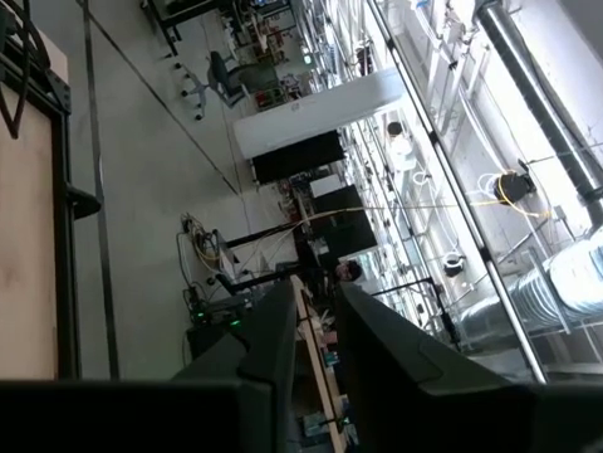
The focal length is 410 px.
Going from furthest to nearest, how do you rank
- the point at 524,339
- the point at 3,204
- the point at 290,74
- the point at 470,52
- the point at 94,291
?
the point at 290,74, the point at 470,52, the point at 524,339, the point at 94,291, the point at 3,204

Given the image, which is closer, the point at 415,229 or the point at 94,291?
the point at 94,291

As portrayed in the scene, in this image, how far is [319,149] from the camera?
17.120ft

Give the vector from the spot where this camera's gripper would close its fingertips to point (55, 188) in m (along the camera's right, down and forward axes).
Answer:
(-0.383, -0.078, 0.496)

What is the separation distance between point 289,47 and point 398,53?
145.1 cm

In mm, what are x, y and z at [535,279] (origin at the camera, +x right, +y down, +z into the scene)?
(1951, 447, 3517)

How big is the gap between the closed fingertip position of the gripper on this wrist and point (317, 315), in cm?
338.8

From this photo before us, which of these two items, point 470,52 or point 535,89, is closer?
point 535,89

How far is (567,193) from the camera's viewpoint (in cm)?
344.2

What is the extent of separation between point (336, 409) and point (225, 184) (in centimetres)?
333.7

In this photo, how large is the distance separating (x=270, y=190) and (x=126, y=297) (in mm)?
3793

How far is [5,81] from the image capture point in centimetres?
56.1

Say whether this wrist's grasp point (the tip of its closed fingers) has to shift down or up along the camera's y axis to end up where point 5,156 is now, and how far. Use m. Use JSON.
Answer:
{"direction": "up", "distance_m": 0.114}

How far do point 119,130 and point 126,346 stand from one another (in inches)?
63.14

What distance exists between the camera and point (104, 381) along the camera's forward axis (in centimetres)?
3.5

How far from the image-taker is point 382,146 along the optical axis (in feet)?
18.83

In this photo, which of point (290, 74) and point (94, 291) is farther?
point (290, 74)

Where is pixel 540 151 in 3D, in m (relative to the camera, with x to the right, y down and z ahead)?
(2.044, -0.640, 3.612)

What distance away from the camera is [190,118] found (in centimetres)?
475.0

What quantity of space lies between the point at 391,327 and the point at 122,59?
3892 mm

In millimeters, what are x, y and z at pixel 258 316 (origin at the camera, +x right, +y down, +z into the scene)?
(-9, 18, 82)

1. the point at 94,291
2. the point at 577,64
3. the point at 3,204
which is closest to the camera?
the point at 3,204

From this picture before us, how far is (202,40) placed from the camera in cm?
549.1

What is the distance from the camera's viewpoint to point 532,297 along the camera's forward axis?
3.64m

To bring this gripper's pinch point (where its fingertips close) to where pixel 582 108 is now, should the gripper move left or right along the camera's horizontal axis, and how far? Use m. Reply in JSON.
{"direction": "right", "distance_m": 2.077}

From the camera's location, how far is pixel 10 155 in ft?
1.76

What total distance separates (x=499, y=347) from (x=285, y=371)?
5.24 metres
